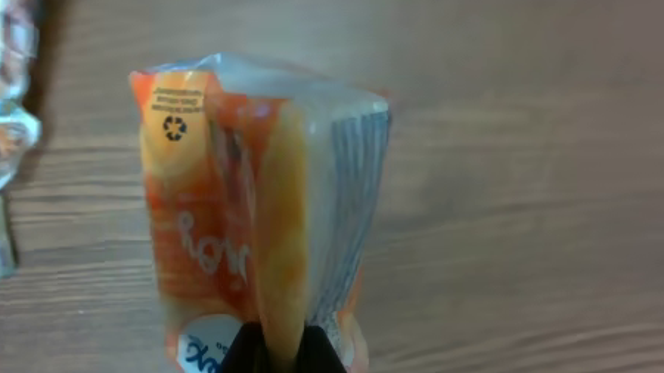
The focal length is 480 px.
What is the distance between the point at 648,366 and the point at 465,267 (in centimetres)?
15.1

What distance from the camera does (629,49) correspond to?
1.116 feet

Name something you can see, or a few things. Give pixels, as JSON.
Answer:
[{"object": "orange packet", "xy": [242, 192]}]

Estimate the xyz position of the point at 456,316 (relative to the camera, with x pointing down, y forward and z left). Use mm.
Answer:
(88, 337, -84)

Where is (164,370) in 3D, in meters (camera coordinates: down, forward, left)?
(0.123, 0.314, 0.112)

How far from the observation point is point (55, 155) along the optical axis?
0.965ft

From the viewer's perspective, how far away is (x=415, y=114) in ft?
1.062

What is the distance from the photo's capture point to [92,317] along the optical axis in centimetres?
30.5

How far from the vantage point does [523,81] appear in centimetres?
33.2

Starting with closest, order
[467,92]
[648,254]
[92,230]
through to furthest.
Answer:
[92,230], [467,92], [648,254]

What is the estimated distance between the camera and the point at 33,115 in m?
0.290

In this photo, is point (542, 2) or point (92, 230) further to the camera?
point (542, 2)

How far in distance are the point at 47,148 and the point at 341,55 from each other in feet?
0.658

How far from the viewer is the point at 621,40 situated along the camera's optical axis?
339 millimetres

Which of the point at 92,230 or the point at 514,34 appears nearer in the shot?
the point at 92,230

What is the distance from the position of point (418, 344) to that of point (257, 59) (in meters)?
0.220

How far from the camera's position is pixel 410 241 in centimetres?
32.9

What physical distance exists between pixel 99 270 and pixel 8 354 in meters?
0.083
